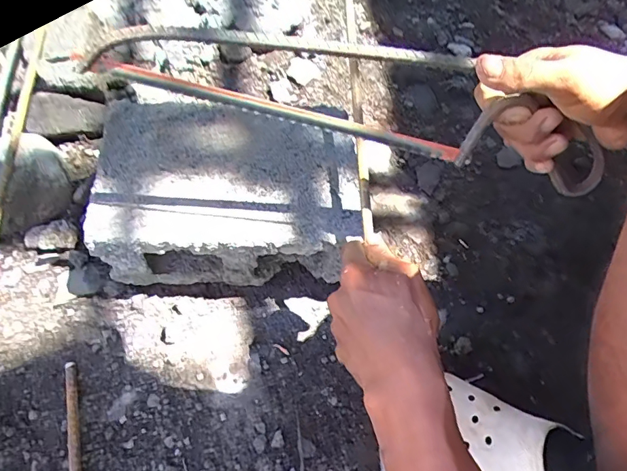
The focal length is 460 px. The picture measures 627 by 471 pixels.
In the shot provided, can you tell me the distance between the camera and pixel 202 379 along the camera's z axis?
1.610 ft

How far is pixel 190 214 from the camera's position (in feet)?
1.500

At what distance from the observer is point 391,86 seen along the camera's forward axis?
29.11 inches

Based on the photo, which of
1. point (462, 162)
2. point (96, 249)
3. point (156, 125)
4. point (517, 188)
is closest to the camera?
point (462, 162)

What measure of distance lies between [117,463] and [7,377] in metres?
0.154

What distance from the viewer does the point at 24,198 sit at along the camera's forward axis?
1.815ft

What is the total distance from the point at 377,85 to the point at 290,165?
0.310m

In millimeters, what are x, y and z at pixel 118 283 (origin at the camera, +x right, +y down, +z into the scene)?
(-222, 55, 528)

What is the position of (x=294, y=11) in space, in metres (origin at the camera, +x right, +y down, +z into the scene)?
(-0.030, -0.354, 0.736)

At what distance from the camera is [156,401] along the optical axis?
1.585ft

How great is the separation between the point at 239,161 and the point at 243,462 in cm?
30.2

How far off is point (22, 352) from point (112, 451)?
15.0cm

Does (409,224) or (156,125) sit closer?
(156,125)

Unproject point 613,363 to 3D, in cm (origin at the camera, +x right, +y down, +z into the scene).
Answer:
(13.9, 5.9, 21.6)

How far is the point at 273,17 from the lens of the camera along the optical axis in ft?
2.261

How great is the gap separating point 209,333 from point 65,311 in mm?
165

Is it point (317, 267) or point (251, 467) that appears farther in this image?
point (317, 267)

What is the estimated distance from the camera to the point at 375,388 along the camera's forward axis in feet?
1.037

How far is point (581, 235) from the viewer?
2.220 feet

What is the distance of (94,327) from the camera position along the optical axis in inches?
20.32

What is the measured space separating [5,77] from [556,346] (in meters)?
0.827

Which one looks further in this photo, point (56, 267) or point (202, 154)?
point (56, 267)

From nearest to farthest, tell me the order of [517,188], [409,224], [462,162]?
[462,162], [409,224], [517,188]
